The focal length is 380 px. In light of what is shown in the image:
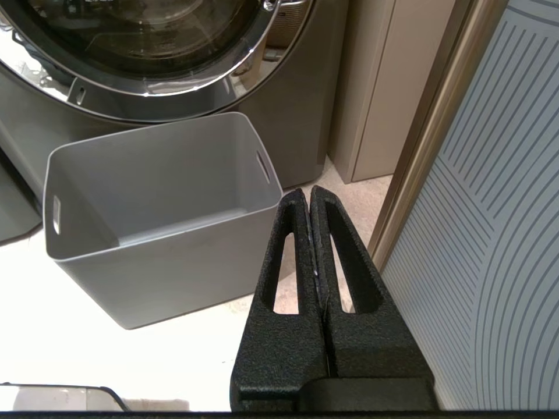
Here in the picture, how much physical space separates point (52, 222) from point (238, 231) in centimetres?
28.7

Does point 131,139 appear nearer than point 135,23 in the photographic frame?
No

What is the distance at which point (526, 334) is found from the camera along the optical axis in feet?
1.25

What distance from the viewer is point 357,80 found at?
0.77 meters

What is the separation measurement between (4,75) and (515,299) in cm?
75.9

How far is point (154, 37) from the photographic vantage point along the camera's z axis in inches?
23.14

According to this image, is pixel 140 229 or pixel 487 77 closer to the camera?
pixel 487 77

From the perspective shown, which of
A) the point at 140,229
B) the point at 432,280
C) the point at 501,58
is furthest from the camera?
the point at 140,229

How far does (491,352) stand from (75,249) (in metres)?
0.63

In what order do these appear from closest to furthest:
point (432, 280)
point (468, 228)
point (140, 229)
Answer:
point (468, 228)
point (432, 280)
point (140, 229)

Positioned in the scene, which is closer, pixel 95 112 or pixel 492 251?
pixel 492 251

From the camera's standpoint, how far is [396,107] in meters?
0.82

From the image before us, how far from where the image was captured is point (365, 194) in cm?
97.1

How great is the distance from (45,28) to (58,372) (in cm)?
59.6

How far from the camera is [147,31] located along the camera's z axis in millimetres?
577

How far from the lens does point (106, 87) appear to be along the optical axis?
60.1 cm

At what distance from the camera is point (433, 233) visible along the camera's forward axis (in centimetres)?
51.2

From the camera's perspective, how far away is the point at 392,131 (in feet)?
2.87

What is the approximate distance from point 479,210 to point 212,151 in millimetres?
521

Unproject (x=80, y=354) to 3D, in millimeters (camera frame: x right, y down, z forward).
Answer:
(-385, 281, 713)

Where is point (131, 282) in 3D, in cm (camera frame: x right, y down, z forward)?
(-24.2, 11.9, 60.5)

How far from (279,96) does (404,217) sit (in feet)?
1.31

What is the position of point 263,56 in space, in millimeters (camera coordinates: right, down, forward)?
(-29, -268, 655)
